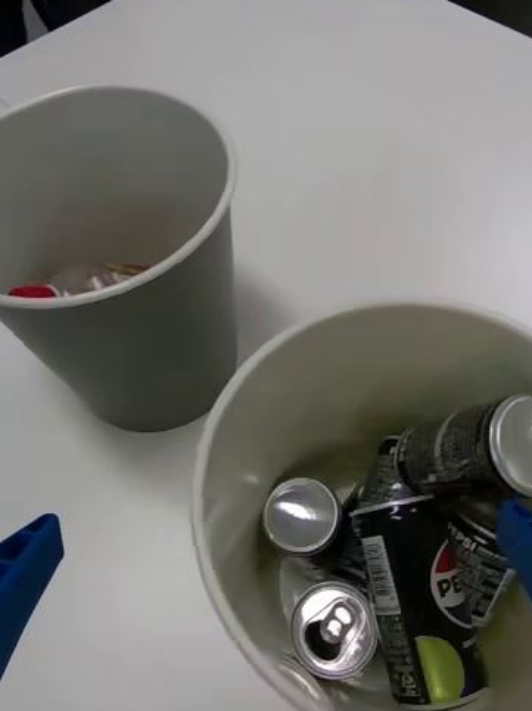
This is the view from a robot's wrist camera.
the spot at column 406, row 388 distance from lens: 0.359m
distance from the spot at column 436, row 101 to the spot at column 406, row 388: 0.531m
camera depth of the spot at column 487, row 282: 0.584m
point-to-point distance the spot at column 487, row 282–the spot at column 190, row 210: 0.308m
which farther the spot at column 190, row 210 vs the spot at column 417, row 260: the spot at column 417, row 260
the spot at column 111, row 74 depth (from camera): 0.821m
closest between the spot at column 436, row 101 and the spot at column 180, row 570: the spot at column 180, row 570
